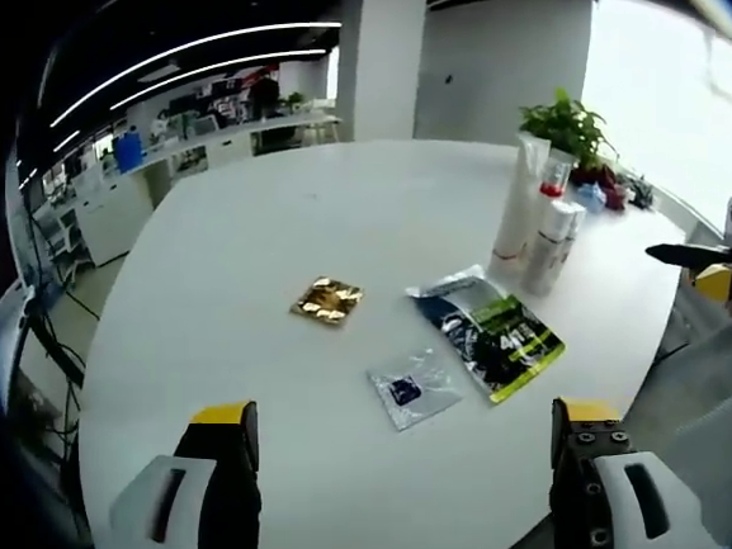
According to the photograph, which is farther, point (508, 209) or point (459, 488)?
point (508, 209)

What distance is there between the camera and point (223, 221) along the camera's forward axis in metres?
0.475

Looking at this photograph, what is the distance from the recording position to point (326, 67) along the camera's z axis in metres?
4.297

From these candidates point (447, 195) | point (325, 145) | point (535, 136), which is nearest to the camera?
point (447, 195)

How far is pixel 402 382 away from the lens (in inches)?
8.56

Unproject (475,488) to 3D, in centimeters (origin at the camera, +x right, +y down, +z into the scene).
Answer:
(7.5, 15.7, 13.8)

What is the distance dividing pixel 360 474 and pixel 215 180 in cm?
85.8

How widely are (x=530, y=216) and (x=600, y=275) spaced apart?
22.9cm

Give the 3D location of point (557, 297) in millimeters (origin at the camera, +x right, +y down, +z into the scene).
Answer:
(258, 28, 296)

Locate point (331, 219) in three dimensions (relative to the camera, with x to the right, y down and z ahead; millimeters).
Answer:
(-60, -93, 453)

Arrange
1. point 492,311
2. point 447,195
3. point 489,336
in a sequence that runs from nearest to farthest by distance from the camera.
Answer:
point 489,336
point 492,311
point 447,195

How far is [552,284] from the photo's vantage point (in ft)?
0.984

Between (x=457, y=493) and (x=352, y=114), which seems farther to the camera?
(x=352, y=114)

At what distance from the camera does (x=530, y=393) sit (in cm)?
19.6

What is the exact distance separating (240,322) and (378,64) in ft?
9.282

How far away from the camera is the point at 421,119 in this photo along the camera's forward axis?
3103 mm

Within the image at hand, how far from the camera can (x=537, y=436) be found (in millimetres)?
162

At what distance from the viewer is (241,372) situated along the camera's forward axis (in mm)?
224

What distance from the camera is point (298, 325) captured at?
272mm

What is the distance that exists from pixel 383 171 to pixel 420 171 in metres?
0.103

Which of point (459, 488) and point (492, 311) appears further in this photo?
point (492, 311)

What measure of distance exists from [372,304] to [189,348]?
21.6cm

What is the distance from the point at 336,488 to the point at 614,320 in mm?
402
